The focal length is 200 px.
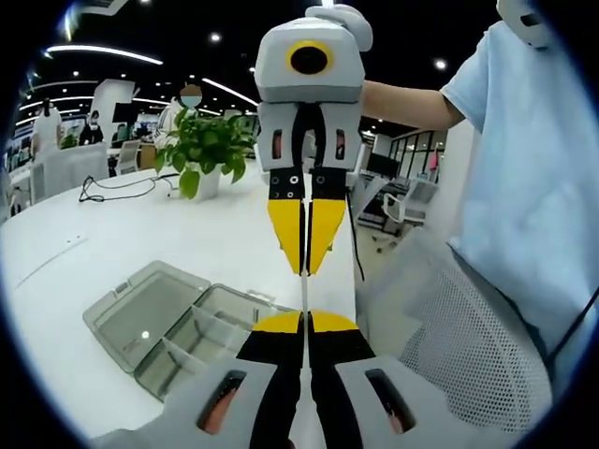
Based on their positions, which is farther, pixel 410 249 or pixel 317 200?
pixel 410 249

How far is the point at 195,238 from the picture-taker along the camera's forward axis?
1.236ft

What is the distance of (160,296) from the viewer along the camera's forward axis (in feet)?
0.617

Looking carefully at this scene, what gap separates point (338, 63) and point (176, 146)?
58.8cm

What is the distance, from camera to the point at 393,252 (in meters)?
0.315

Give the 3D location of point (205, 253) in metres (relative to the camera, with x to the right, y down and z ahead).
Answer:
(-0.188, 0.058, 0.338)

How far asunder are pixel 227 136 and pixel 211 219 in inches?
10.55

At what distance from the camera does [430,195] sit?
203.6 cm

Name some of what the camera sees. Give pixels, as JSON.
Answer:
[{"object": "clear divider", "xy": [303, 293]}]

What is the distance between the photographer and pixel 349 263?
0.426 metres

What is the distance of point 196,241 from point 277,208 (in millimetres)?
326

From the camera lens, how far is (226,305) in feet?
0.718

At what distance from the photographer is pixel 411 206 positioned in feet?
6.838

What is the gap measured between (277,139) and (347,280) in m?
0.304

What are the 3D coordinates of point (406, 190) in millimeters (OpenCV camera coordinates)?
(1470, -479, 2550)

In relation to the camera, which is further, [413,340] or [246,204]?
[246,204]

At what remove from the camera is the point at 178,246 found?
331mm

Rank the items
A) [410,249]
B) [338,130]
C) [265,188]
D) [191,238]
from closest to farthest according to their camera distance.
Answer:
[338,130] → [410,249] → [191,238] → [265,188]
